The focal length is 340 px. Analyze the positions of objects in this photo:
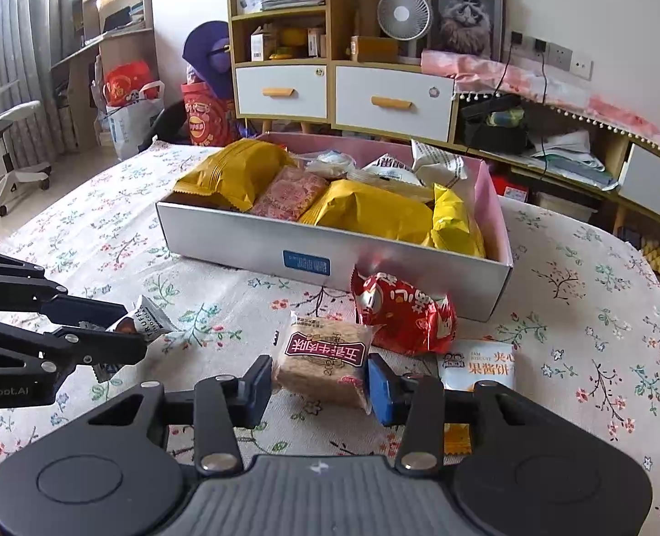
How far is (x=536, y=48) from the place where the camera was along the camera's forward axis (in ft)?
2.658

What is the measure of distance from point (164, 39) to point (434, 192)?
1881mm

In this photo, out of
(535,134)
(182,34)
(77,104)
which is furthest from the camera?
(77,104)

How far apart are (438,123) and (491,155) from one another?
18.3cm

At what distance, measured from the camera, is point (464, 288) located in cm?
19.5

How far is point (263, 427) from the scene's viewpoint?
0.148 metres

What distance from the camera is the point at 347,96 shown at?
97.4 cm

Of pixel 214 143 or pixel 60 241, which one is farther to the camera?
pixel 214 143

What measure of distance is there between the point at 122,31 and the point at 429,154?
190.3cm

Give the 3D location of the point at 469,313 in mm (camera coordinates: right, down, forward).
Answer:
(90, 28, 205)

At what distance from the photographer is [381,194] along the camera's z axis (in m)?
0.239

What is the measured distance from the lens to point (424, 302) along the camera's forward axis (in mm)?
180

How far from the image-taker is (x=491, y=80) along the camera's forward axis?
2.518 ft

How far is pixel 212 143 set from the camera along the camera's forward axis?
1352 millimetres

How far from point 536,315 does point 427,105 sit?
2.820 feet

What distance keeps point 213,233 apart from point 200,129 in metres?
1.318

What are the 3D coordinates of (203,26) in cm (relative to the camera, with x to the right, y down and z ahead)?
(-48.7, -96.6, 102.9)

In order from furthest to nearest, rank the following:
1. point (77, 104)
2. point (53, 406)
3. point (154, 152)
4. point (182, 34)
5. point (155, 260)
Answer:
point (77, 104) > point (182, 34) > point (154, 152) > point (155, 260) > point (53, 406)

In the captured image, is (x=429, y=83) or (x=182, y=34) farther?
(x=182, y=34)

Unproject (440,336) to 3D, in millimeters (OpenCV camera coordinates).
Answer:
(58, 36, 170)

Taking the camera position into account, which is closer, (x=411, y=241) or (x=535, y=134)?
(x=411, y=241)

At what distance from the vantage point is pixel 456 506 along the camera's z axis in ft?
0.138

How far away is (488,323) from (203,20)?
1742 mm
